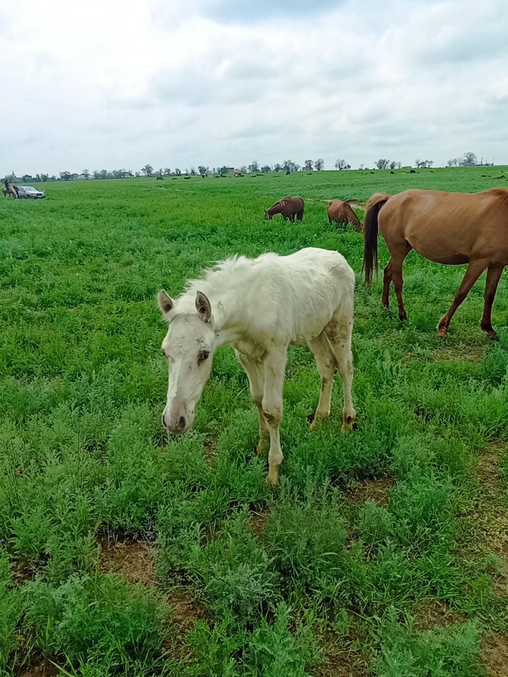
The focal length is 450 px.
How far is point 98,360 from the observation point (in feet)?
18.3

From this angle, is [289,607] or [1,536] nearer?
[289,607]

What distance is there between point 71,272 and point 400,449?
27.8 ft

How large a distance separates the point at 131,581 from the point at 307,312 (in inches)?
92.7

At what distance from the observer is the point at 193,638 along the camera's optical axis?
7.66 feet

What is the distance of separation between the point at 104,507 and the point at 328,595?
1.66 metres

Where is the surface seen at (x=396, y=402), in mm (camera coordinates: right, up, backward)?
(1505, -679, -4723)

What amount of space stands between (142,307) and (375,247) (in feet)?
14.6

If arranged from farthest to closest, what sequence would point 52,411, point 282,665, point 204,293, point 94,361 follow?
1. point 94,361
2. point 52,411
3. point 204,293
4. point 282,665

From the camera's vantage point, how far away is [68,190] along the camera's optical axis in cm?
4938

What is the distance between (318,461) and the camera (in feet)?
12.2

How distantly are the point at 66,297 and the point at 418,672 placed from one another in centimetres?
759

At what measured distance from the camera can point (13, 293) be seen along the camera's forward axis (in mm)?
8297

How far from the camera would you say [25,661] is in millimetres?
2307

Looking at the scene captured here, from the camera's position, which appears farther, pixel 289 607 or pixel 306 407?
pixel 306 407

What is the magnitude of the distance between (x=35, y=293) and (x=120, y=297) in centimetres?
166

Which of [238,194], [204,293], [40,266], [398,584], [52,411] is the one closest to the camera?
[398,584]

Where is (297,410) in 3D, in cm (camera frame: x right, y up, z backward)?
(45, -74, -460)

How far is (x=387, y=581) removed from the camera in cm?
270

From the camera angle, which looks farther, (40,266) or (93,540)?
(40,266)

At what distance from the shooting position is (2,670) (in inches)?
87.0

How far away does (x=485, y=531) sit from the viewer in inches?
126

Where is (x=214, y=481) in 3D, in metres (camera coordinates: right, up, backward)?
(-0.31, -1.13, -3.52)
